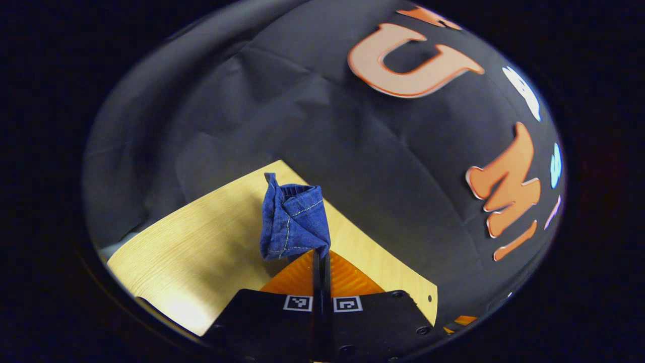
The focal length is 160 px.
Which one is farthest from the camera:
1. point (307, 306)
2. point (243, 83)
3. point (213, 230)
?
point (243, 83)

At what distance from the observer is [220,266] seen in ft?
0.709

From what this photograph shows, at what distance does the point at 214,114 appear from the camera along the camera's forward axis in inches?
16.03

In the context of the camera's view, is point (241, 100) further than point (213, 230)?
Yes

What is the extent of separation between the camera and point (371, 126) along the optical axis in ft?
1.328

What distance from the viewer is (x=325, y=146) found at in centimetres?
49.0

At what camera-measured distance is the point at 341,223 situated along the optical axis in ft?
1.783

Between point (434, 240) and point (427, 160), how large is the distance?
14.27 inches

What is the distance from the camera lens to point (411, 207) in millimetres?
459

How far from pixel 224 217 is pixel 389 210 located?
1.579 feet

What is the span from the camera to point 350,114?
16.27 inches

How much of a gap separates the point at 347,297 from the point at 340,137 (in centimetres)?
45.5

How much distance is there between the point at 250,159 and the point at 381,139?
1.495 feet

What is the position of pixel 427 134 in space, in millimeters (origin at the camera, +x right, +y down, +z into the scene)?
(279, -148, 343)

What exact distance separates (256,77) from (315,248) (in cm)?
53.5

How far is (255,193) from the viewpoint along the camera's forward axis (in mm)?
413

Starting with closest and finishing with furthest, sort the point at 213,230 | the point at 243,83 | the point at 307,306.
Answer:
the point at 307,306 → the point at 213,230 → the point at 243,83

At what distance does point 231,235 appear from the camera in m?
0.279

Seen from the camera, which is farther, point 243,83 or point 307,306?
point 243,83

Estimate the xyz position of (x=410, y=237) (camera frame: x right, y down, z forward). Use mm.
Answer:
(332, 225, 509)

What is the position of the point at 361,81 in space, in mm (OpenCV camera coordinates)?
(110, -322, 351)

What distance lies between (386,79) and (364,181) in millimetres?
350
